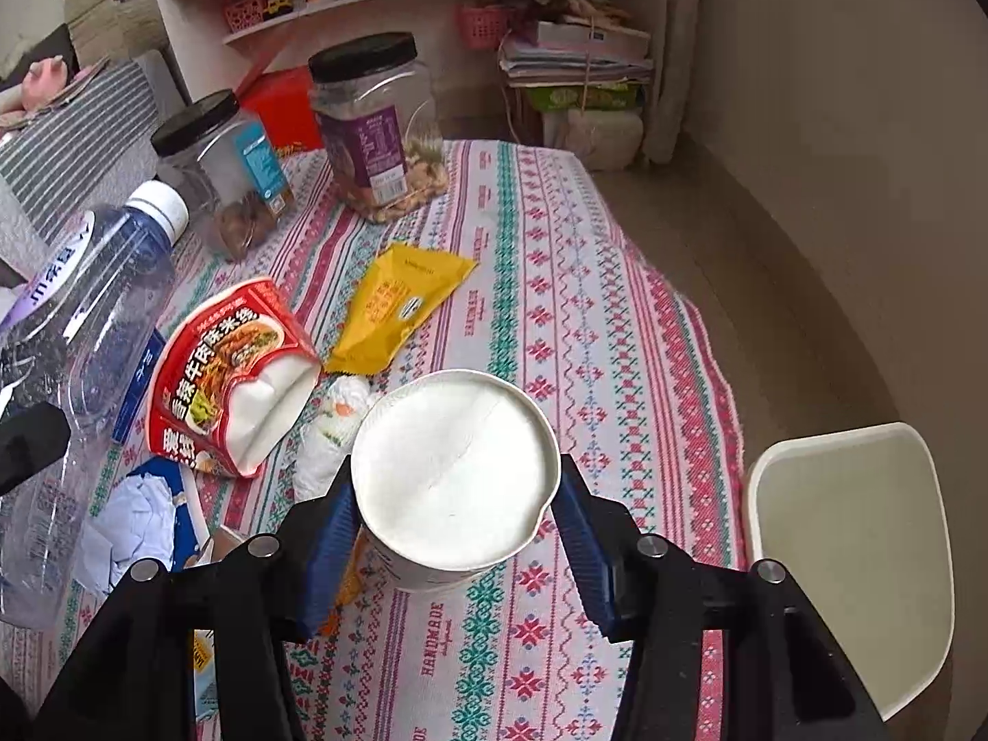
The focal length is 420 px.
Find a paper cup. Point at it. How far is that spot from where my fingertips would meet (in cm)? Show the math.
Where the fingertips would meet: at (464, 477), depth ≈ 12.9 cm
Paper cup: at (454, 463), depth ≈ 10.0 cm
Forward = object depth - fingertip depth = 10.0 - 12.9 = -2.9 cm
Right of the fingertips ≈ -0.3 cm
Down from the fingertips ≈ -1.2 cm
Total distance = √(forward² + right² + down²) = √((-2.9)² + (-0.3)² + (-1.2)²) = 3.2 cm
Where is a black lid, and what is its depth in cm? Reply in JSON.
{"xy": [371, 54], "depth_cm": 26.0}
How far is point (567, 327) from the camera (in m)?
0.286
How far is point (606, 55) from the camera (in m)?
0.665
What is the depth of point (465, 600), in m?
0.193
